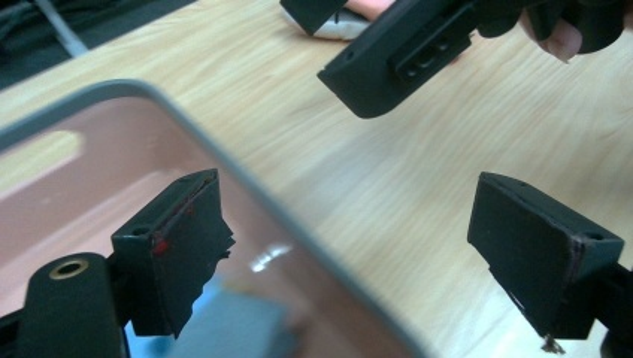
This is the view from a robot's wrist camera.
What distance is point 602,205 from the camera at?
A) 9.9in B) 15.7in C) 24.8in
A

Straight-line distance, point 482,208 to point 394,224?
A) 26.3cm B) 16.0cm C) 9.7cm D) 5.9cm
B

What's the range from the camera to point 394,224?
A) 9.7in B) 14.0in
A

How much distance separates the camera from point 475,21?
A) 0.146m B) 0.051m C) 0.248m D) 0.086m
D

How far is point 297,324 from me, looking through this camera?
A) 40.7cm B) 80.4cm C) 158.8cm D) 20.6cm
D

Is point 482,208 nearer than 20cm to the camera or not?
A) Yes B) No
A

